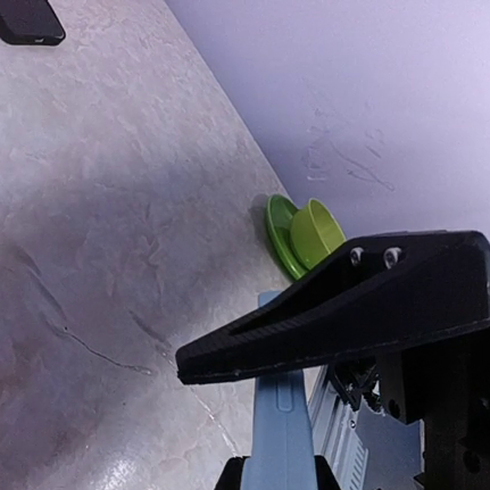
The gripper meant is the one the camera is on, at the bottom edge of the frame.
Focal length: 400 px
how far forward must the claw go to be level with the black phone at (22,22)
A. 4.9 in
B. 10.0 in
B
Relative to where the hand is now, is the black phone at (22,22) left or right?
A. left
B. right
A
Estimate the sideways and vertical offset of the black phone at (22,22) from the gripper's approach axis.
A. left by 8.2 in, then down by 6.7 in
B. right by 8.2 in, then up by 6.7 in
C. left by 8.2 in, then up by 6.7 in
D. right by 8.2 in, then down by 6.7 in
C
